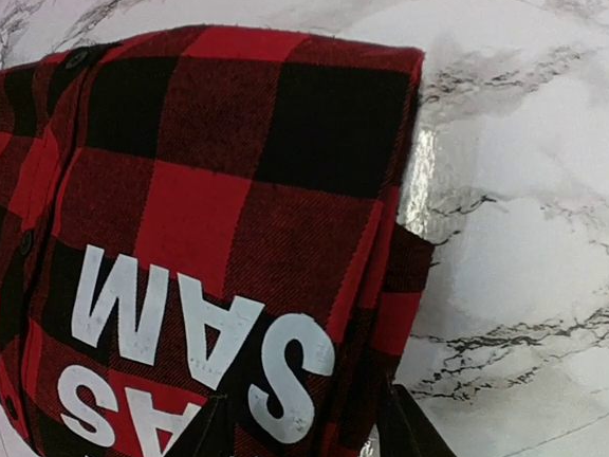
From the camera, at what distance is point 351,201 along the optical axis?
9.8 centimetres

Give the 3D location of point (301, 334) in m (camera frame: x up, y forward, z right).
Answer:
(-0.029, 0.097, -0.001)

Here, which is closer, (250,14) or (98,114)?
(98,114)

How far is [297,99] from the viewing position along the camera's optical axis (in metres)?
0.104

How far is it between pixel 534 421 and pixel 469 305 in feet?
0.174

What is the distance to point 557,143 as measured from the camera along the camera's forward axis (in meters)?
0.109

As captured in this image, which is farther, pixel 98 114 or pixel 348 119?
pixel 98 114

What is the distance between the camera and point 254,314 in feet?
0.335

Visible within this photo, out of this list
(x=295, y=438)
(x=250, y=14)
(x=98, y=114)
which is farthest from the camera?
(x=250, y=14)

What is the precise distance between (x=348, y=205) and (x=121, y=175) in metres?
0.080

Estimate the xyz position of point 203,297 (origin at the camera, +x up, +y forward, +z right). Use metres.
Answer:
(-0.021, 0.107, -0.031)

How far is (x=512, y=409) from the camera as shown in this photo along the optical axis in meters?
0.105

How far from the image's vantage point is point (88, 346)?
0.370ft

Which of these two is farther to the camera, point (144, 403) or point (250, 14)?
point (250, 14)

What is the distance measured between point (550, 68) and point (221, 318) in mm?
151

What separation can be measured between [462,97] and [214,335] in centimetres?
12.0

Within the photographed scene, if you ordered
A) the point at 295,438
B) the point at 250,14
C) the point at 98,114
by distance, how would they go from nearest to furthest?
the point at 295,438
the point at 98,114
the point at 250,14

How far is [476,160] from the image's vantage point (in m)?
0.118

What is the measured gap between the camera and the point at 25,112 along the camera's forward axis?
143 millimetres

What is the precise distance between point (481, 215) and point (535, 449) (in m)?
0.091

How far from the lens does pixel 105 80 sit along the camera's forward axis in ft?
0.390

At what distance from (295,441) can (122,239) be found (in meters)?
0.087

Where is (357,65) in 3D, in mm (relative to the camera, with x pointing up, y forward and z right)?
(49, 100, 16)
